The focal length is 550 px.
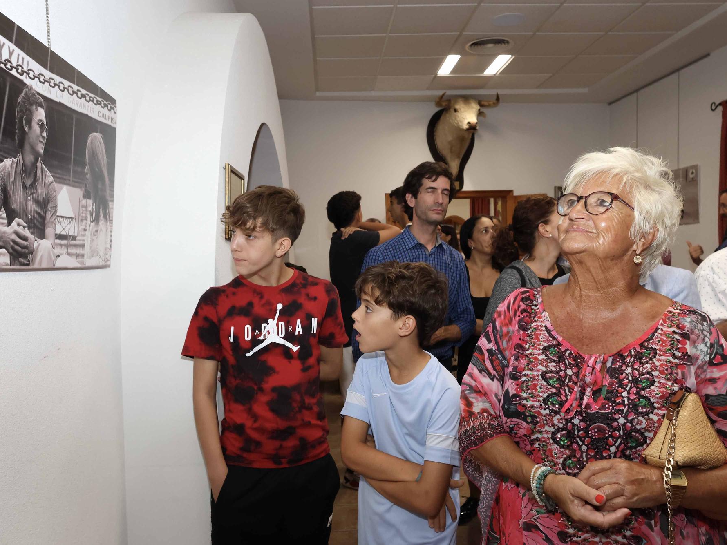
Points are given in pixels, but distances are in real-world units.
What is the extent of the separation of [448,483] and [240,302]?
0.80m

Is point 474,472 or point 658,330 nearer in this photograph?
point 658,330

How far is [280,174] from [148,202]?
1859 mm

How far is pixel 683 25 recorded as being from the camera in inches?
186

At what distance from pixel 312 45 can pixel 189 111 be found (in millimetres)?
3251

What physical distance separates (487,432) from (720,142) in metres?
5.32

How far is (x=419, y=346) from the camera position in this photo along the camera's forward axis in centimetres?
167

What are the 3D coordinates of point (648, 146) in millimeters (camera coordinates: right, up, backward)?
(3309, 1457, -6400)

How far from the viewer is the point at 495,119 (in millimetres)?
7087

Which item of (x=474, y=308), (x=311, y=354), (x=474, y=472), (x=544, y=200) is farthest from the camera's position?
(x=474, y=308)

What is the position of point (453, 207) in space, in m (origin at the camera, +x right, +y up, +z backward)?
(1.56, 1.13, -9.58)

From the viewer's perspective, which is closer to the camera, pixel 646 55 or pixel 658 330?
pixel 658 330

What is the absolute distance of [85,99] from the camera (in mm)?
1529

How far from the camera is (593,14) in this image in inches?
175

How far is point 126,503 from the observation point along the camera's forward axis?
79.0 inches

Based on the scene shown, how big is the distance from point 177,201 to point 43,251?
756 millimetres

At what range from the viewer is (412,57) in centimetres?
546

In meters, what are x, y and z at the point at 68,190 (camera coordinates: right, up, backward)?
(-0.77, 0.21, -1.45)

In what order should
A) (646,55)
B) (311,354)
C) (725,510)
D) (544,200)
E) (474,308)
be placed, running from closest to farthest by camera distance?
(725,510) → (311,354) → (544,200) → (474,308) → (646,55)

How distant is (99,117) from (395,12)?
3333mm

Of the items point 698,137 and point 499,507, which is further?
point 698,137

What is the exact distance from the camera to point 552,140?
718 cm

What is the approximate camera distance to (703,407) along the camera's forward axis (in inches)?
43.7
